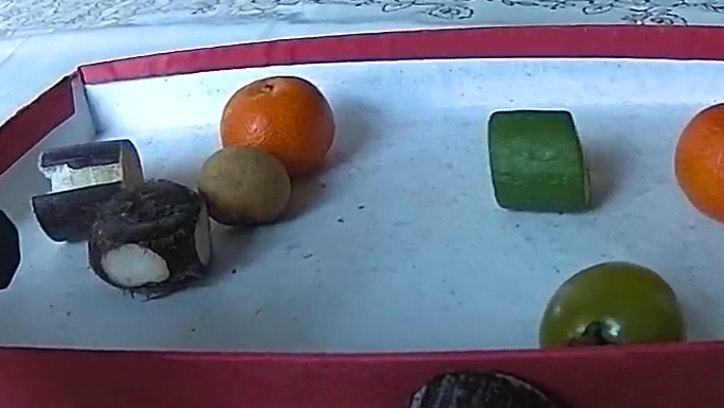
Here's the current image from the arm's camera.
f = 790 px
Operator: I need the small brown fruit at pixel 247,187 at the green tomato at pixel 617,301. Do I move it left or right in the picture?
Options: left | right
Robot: right
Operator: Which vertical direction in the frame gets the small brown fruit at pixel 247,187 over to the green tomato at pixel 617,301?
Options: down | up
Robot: down
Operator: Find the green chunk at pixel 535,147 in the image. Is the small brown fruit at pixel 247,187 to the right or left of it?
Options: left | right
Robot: left
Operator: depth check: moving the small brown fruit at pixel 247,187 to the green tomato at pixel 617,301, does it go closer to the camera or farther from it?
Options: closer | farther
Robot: closer
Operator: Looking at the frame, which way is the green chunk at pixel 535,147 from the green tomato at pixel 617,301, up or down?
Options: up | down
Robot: up
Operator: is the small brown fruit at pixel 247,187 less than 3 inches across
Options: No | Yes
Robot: Yes
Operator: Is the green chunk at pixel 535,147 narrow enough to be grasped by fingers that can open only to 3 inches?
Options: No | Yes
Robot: Yes
